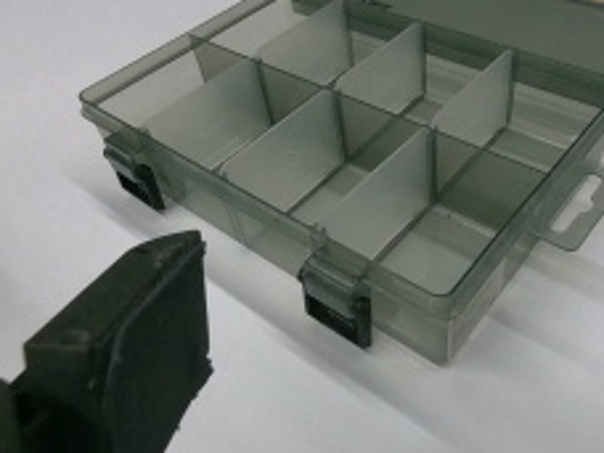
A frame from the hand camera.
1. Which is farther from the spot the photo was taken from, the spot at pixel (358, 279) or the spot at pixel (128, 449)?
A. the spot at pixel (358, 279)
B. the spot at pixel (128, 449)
A
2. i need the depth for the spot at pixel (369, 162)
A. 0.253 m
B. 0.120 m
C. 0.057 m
A
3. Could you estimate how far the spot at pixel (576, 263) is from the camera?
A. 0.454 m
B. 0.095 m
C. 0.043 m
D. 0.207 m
D
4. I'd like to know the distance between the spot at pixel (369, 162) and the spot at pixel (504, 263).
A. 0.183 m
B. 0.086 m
B
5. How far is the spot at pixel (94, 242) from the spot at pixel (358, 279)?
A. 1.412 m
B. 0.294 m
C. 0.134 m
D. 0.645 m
C
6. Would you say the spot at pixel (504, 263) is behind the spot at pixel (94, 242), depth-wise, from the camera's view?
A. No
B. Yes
A
